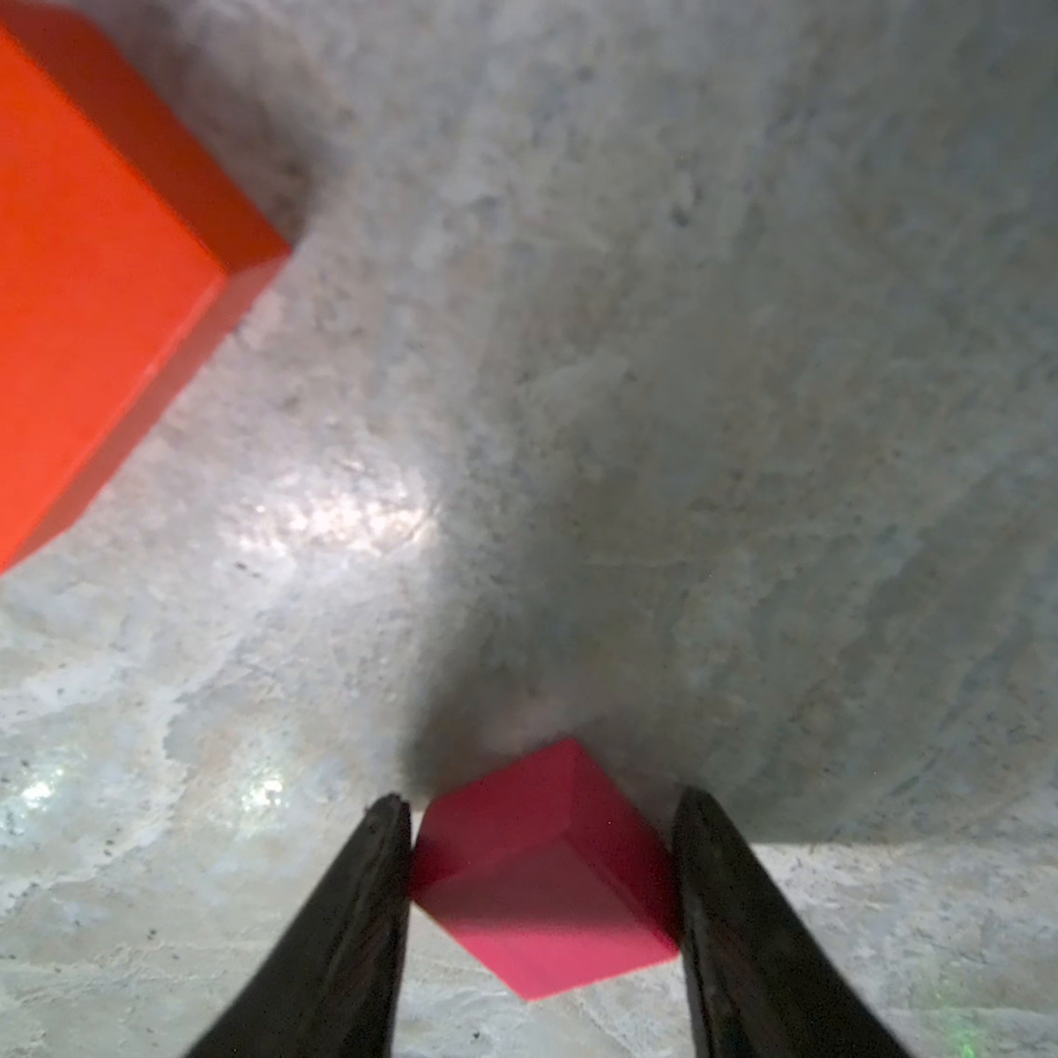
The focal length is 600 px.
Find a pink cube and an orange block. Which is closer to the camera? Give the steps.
Pink cube: pixel (541, 879), depth ≈ 8.4 cm
Orange block: pixel (54, 258), depth ≈ 5.3 cm
Comparison: 5.3 < 8.4
Answer: orange block
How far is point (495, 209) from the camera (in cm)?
6.2
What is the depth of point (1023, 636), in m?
0.081
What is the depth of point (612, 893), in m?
0.084
